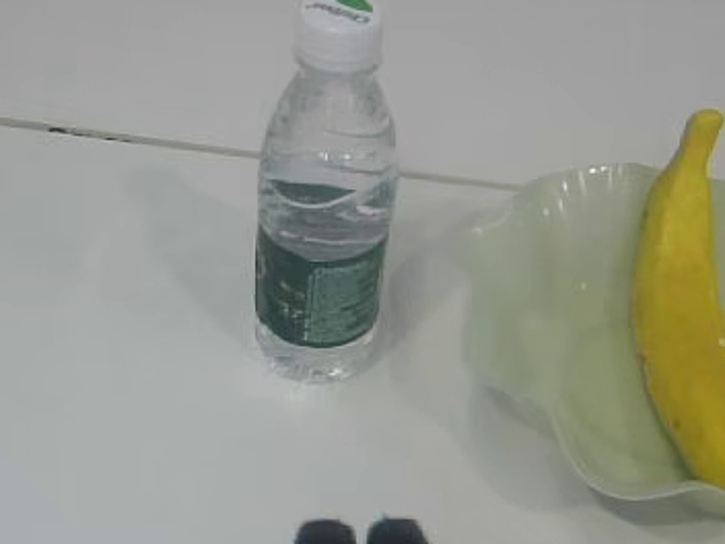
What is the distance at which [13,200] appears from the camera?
0.546 metres

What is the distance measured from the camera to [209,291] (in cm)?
50.9

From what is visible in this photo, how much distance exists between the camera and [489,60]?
2.305 feet

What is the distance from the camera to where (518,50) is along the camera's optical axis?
0.717 m

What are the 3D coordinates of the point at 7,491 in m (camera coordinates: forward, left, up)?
(0.412, 0.147, -0.090)

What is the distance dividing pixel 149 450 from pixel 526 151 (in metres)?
0.314

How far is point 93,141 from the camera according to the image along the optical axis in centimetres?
59.2

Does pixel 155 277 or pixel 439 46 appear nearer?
pixel 155 277

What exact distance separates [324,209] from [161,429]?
4.98 inches

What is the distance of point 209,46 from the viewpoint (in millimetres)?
683

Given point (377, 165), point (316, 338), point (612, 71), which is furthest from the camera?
point (612, 71)

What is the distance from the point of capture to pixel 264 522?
41.2cm

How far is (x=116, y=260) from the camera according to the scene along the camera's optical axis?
0.519 m

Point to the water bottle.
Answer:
[326,217]

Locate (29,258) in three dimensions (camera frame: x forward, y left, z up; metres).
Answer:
(0.515, 0.170, 0.007)

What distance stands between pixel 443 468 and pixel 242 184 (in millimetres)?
217

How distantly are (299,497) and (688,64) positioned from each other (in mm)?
460
